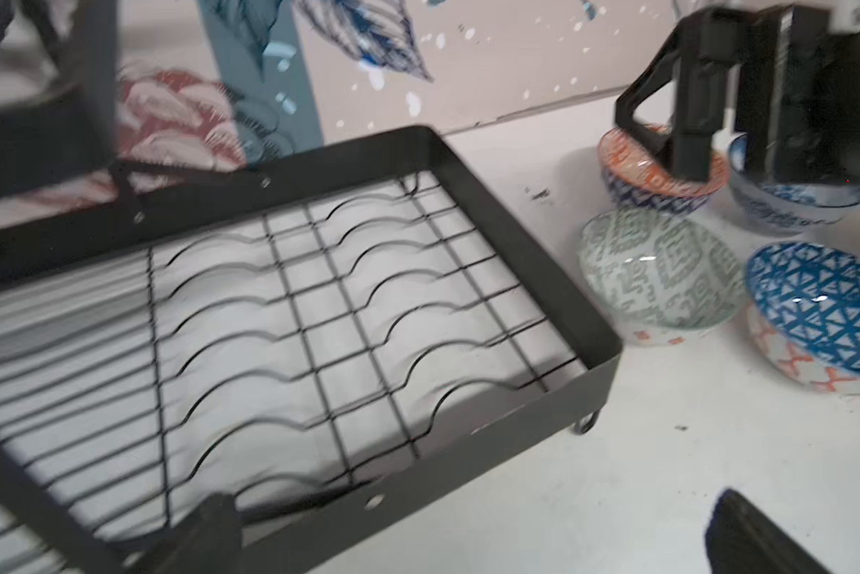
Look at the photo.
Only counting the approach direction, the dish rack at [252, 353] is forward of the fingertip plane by 196mm.
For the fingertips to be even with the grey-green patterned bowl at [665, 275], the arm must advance 280mm.
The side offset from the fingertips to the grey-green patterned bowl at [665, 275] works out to 166mm to the right.
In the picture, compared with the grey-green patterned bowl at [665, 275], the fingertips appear lower.
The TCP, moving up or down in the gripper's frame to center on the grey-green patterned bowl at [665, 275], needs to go 117mm down.
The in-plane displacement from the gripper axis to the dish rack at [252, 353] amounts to 143mm to the left and 122mm down.
